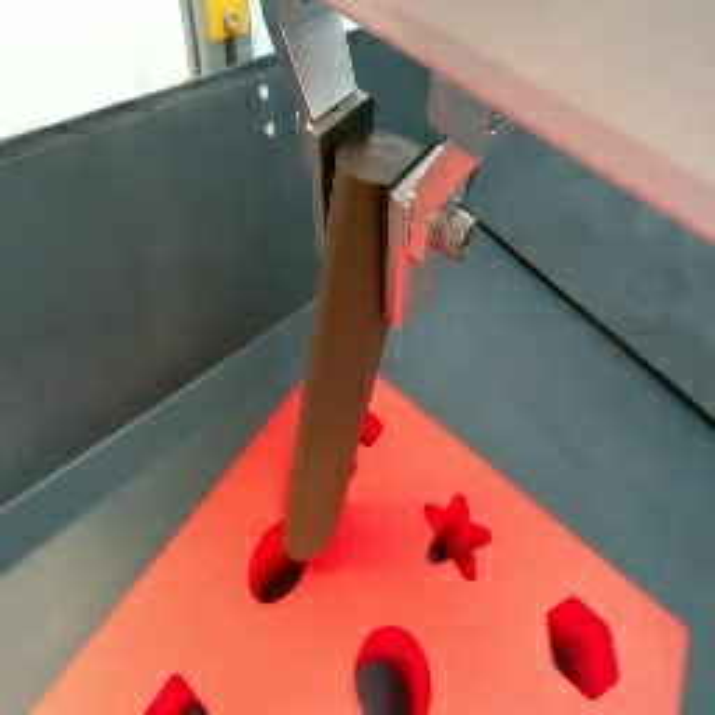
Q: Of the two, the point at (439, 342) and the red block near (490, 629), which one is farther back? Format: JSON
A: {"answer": "point at (439, 342)"}
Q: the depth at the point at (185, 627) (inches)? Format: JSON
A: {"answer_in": 8}
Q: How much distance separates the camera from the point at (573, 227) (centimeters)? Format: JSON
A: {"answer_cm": 41}
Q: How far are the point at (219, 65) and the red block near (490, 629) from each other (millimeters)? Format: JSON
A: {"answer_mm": 333}
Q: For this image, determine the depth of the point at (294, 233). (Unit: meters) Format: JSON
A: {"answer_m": 0.35}
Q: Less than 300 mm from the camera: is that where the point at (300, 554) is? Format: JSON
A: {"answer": true}
